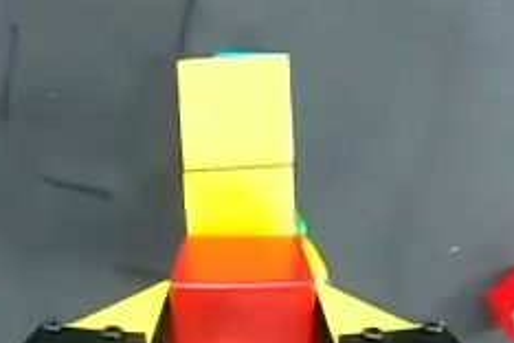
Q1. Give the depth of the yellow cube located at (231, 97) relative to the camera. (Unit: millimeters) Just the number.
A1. 125

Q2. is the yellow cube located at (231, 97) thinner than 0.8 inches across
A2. No.

